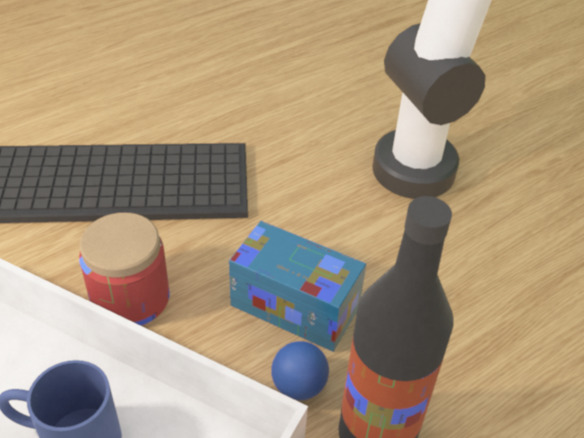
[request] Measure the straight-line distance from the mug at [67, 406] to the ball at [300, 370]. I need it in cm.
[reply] 22.1cm
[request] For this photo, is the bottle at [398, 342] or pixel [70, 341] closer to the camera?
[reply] The bottle at [398, 342]
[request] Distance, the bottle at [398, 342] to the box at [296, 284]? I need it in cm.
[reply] 20.4cm
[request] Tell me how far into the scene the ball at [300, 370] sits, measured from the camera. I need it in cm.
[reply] 70.5cm
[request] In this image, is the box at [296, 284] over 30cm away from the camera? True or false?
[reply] True
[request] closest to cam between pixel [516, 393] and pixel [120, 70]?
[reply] Pixel [516, 393]
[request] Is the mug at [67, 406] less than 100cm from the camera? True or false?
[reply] True
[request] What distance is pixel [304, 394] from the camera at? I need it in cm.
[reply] 71.2cm
